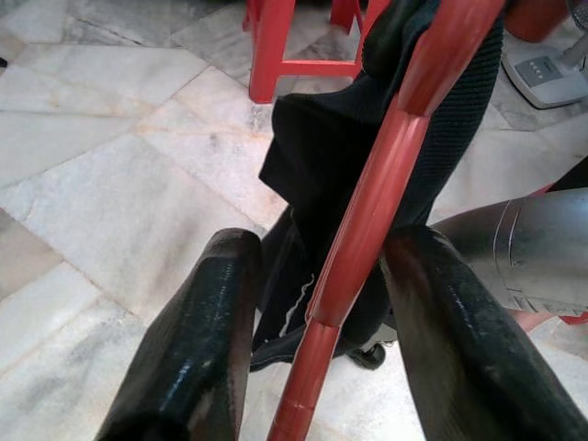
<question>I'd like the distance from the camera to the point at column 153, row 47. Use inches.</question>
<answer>approximately 40.3 inches</answer>
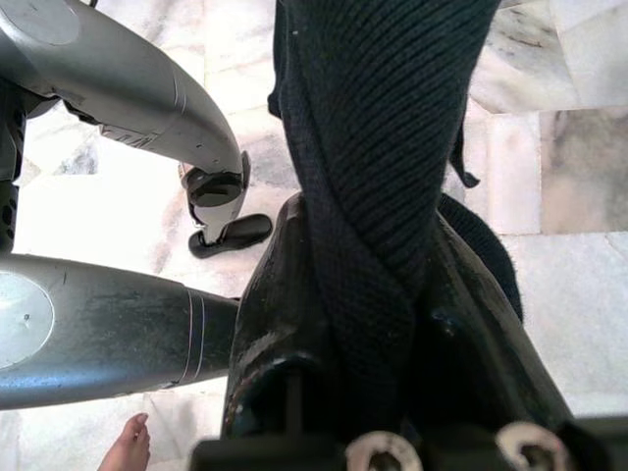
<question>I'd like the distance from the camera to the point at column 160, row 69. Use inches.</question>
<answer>approximately 14.0 inches</answer>
